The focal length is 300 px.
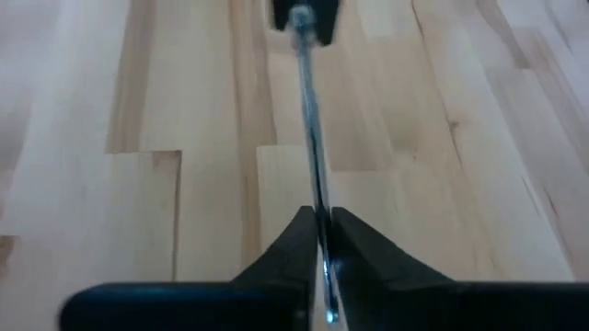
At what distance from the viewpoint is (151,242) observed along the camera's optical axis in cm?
15.3

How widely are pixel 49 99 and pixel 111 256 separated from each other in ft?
0.353

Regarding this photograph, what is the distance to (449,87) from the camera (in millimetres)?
216

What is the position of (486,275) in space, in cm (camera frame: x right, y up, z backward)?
(10.5, -5.9, -16.4)

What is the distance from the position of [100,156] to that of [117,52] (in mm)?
78

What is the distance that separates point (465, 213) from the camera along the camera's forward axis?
17.8cm

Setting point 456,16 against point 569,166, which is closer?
point 569,166

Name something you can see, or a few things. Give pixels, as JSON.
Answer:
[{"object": "slim silver wrench", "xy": [315, 175]}]

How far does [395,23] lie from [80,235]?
0.257 m

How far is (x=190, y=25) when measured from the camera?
0.215 m

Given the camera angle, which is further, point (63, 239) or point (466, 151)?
point (466, 151)

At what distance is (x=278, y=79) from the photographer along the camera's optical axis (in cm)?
20.3

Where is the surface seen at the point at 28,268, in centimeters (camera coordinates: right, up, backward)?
(-12.9, -4.8, -14.2)

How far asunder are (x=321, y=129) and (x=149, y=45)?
0.433 feet

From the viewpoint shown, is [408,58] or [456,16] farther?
[456,16]

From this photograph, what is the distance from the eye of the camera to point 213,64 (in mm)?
203

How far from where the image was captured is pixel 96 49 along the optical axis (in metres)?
0.197

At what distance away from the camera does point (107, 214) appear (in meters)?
0.156
